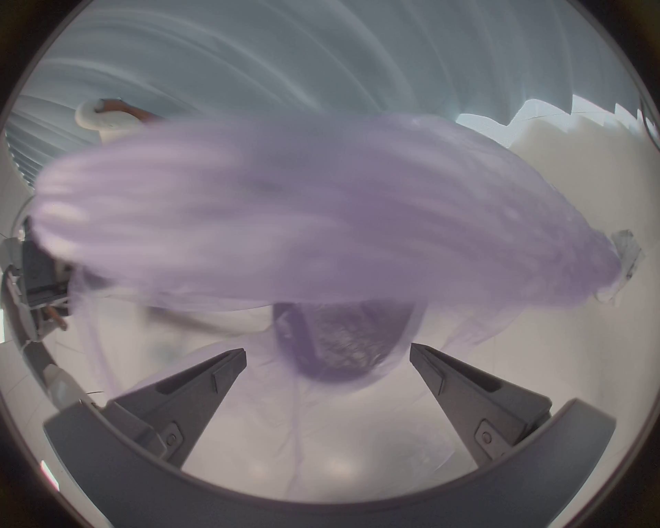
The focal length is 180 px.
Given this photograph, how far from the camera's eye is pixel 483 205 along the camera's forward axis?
29.1 centimetres

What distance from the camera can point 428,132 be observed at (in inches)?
13.38

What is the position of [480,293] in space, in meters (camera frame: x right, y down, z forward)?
(0.273, 0.051, 0.260)

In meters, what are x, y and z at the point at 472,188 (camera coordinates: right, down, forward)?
(0.320, -0.170, 0.314)

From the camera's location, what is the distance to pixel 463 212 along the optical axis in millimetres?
319

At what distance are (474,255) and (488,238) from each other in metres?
0.05

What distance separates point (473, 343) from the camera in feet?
0.79

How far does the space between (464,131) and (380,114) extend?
24.5 centimetres

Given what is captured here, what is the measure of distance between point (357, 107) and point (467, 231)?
1.266ft

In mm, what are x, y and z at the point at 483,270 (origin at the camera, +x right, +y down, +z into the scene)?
(286, 10, 266)

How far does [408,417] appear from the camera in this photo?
0.26 metres

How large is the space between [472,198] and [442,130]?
0.20m

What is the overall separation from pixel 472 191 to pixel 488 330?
29.1cm

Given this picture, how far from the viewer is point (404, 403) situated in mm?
278

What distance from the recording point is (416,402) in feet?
0.87

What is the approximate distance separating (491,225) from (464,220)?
5.8 centimetres

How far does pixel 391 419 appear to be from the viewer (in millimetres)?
280

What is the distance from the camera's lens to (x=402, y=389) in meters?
0.29
